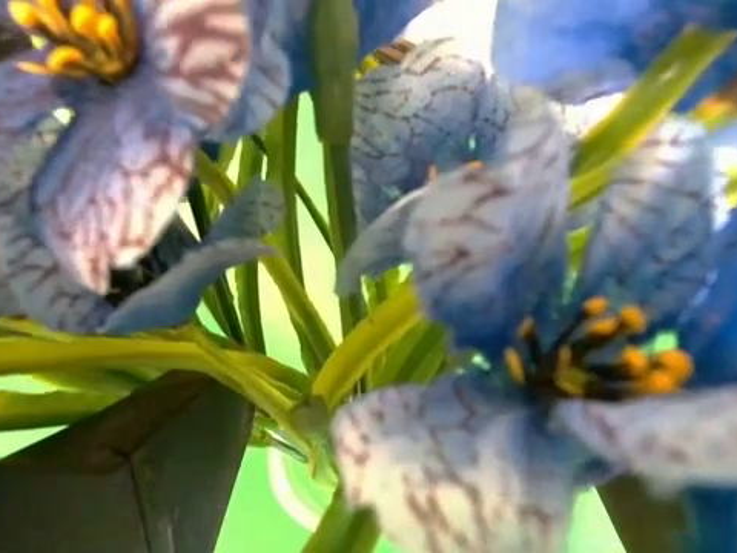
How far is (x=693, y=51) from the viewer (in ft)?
0.296

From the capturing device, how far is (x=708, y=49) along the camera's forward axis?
9.0cm

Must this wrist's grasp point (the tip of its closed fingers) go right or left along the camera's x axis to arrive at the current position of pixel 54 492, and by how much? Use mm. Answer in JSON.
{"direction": "left", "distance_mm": 35}

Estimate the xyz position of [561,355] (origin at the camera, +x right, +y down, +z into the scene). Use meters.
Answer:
(0.030, 0.012, 0.079)

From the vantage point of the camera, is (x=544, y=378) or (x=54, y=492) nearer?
(x=54, y=492)

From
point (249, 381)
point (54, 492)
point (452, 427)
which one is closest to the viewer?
point (54, 492)

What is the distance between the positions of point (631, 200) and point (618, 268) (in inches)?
0.41

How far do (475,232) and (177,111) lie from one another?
0.047 meters

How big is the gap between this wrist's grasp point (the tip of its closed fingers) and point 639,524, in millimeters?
52

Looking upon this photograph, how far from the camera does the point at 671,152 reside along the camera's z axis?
76mm

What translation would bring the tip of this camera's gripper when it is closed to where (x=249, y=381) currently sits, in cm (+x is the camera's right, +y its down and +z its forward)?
(-3.0, 0.3, -1.3)

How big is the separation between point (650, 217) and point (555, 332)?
0.073ft

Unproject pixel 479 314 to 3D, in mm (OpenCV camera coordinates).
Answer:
(16, 6, 75)

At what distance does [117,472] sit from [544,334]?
0.063 m

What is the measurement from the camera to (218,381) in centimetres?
8.3

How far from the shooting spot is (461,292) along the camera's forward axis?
73 mm

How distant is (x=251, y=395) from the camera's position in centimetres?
9.9

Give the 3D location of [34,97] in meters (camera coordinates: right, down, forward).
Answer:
(-0.052, -0.028, 0.075)

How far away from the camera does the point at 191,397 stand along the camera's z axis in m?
0.073

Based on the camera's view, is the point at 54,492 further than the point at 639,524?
No

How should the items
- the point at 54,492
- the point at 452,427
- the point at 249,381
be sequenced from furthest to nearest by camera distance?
1. the point at 249,381
2. the point at 452,427
3. the point at 54,492

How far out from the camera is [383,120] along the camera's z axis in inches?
3.87

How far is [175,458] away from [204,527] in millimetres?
19

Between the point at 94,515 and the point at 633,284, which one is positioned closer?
the point at 94,515

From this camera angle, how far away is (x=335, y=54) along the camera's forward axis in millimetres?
91

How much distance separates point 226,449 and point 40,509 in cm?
4.4
